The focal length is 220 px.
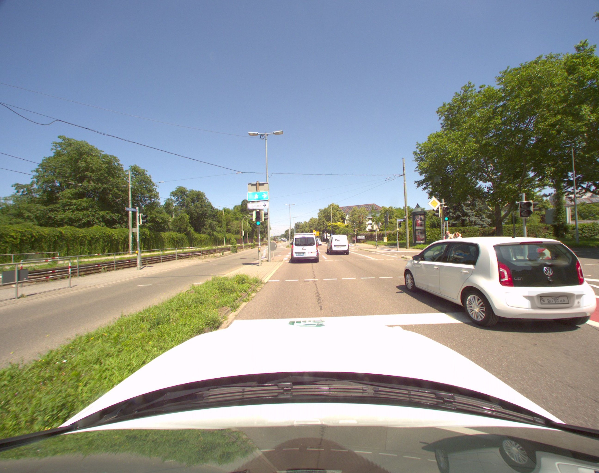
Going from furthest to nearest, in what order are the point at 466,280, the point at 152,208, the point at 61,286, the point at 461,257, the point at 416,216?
1. the point at 152,208
2. the point at 416,216
3. the point at 61,286
4. the point at 461,257
5. the point at 466,280

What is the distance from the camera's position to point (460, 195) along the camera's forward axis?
2545cm

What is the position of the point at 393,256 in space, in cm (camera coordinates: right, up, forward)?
(696, -160, 1744)

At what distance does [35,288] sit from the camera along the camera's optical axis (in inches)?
311

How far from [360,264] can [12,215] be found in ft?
291

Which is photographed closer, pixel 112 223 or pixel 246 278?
pixel 246 278

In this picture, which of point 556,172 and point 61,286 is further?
point 556,172

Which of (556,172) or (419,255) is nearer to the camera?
(419,255)

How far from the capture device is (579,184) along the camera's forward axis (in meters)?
27.0

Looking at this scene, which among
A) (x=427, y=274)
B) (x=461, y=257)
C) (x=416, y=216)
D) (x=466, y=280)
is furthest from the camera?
(x=416, y=216)

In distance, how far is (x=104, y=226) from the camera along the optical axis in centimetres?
2688

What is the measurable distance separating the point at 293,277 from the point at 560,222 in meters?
53.6

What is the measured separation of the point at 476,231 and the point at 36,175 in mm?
68360

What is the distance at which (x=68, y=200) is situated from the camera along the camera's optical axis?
2659cm

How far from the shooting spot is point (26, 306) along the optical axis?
5.92m

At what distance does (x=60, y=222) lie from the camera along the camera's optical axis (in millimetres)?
30929

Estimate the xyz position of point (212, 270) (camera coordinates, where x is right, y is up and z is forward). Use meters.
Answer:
(-4.81, -1.84, 11.76)

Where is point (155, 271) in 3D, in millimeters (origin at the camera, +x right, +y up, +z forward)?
(-7981, -1942, 12053)

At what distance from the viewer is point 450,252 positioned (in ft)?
14.9

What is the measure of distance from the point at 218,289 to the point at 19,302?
5.63 m

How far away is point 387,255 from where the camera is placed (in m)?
18.2

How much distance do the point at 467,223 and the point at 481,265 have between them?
51.0 meters

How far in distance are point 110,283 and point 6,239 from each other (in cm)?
1628
